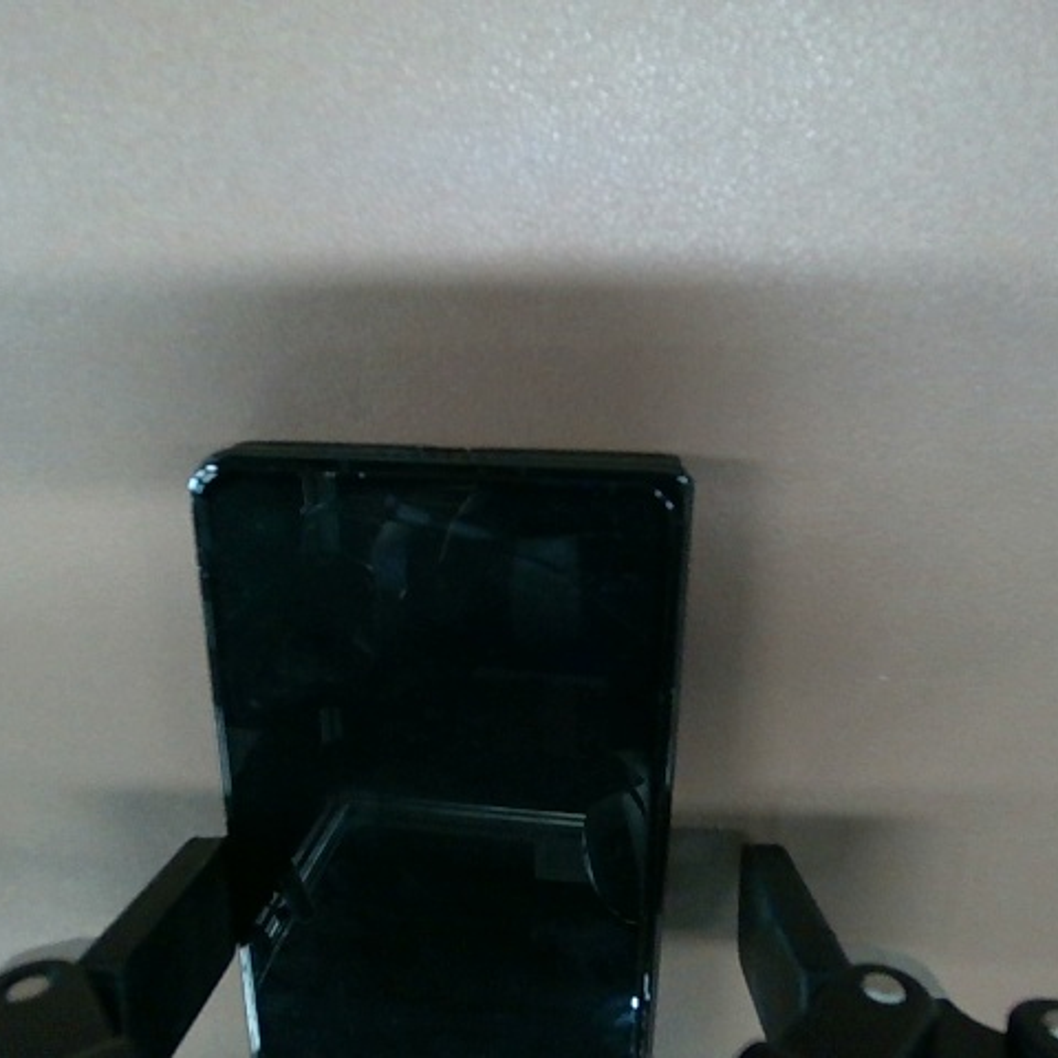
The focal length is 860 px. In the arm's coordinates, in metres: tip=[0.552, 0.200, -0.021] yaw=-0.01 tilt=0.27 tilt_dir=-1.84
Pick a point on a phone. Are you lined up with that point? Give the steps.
Phone: at (441, 627)
Where the gripper would land: (491, 861)
Error right in the picture ≈ -0.001 m
Error up in the picture ≈ 0.063 m
Picture right, in the arm's axes = (cos(yaw), sin(yaw)) = (cos(-0.01), sin(-0.01)) = (1.000, -0.010)
Picture up, in the arm's axes = (-sin(yaw), cos(yaw)) = (0.010, 1.000)
Move = error right * picture right + error up * picture up = -0.001 * (1.000, -0.010) + 0.063 * (0.010, 1.000) = (0.000, 0.063) m
Target = tip + move = (0.552, 0.200) + (0.000, 0.063) = (0.552, 0.263) m
Distance to move = sqrt(0.000^2 + 0.063^2) = 0.063 m
Lined up (within 0.02 m)? 0.063 >= 0.02, so no
